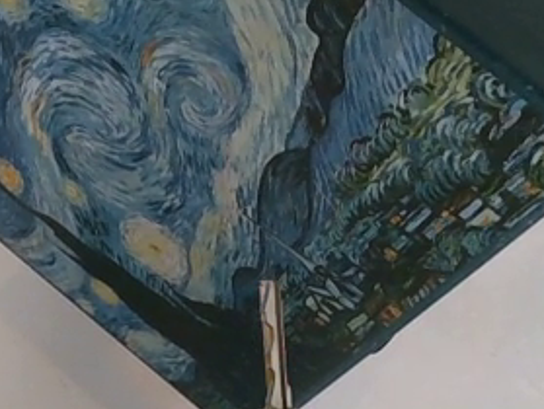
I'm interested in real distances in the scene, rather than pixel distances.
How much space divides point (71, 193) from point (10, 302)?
0.290 metres

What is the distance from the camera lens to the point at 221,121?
16.8 centimetres

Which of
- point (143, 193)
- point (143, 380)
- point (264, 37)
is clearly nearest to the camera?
point (264, 37)

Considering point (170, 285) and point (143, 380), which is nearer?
point (170, 285)

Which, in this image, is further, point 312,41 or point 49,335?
point 49,335

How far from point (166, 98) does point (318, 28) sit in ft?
0.155

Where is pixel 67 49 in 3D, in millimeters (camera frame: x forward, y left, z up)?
(181, 49, 37)

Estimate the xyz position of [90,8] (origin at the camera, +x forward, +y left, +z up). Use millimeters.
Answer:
(168, 40, 43)

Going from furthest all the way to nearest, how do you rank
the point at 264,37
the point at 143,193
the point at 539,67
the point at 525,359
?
the point at 525,359 > the point at 143,193 > the point at 264,37 > the point at 539,67

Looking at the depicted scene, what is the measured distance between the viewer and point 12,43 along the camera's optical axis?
0.191 metres

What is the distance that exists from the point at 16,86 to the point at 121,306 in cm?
8.0

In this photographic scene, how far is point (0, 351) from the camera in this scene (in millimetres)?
541

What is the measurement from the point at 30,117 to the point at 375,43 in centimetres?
11.0

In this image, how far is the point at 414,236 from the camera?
158 mm

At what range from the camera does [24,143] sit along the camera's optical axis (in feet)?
0.707

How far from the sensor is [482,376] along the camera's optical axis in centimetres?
28.8

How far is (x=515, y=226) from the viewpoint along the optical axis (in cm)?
14.3

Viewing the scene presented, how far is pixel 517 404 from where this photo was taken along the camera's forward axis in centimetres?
28.7

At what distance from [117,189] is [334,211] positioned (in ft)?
0.221

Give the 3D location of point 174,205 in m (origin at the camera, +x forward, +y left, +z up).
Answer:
(0.196, 0.025, 0.000)

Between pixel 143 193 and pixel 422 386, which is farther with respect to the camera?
pixel 422 386

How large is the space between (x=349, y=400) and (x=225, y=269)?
0.166 metres

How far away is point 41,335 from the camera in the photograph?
0.486 meters
